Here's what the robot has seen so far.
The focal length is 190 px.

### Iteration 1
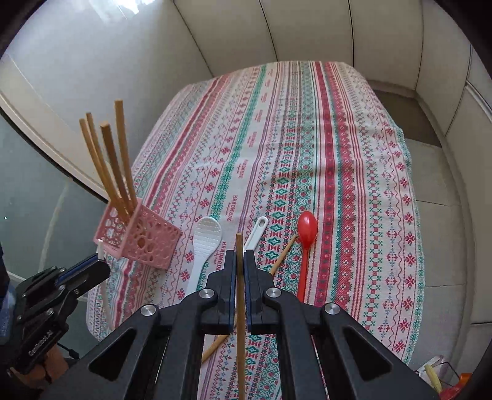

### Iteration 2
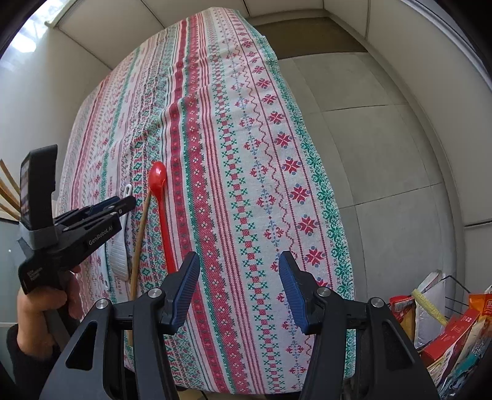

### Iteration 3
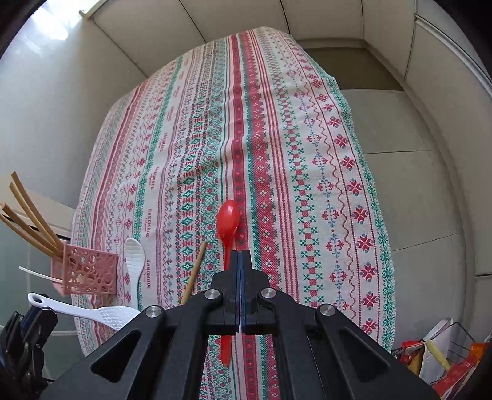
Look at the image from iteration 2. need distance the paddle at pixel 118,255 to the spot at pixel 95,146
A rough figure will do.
About 265 mm.
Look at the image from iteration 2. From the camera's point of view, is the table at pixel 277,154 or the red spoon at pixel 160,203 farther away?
The red spoon.
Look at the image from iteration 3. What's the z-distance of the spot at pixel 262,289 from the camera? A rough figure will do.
About 86 mm.
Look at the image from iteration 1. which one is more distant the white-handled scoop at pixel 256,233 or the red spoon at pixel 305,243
The white-handled scoop.
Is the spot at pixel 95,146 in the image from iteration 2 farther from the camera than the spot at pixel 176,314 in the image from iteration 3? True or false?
True.
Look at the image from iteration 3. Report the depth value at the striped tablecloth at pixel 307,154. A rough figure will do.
About 195 mm.
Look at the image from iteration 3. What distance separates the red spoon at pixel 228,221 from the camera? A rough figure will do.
About 194 mm.
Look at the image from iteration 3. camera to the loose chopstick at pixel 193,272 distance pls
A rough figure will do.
About 198 mm.
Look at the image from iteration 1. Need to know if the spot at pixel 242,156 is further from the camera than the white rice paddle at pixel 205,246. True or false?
True.
